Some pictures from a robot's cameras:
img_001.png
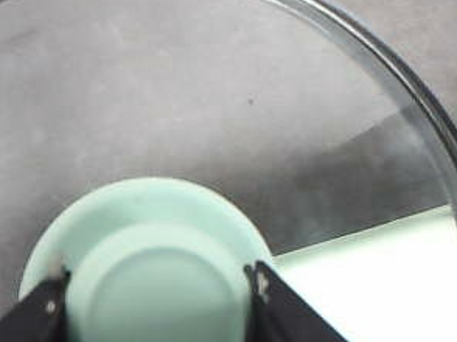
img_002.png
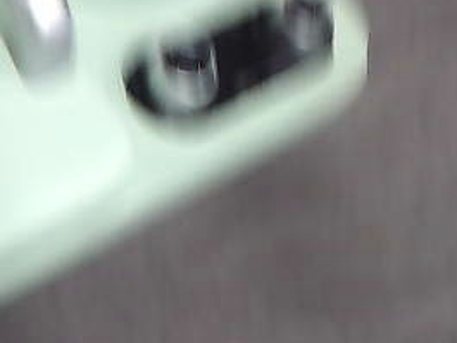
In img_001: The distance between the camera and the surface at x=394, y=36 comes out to 423 mm.
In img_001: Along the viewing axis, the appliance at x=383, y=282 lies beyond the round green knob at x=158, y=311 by 204 mm.
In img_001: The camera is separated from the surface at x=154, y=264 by 108 mm.
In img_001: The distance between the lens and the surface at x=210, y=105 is 396 mm.
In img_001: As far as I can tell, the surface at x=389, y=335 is 305 mm from the camera.
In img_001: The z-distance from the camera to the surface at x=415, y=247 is 316 mm.
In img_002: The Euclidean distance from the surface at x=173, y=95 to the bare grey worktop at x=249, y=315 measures 123 mm.
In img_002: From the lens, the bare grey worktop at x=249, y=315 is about 406 mm away.
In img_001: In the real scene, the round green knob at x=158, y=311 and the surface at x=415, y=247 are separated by 228 mm, point to point.
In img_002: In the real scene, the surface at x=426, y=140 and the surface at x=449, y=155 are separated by 17 mm, point to point.
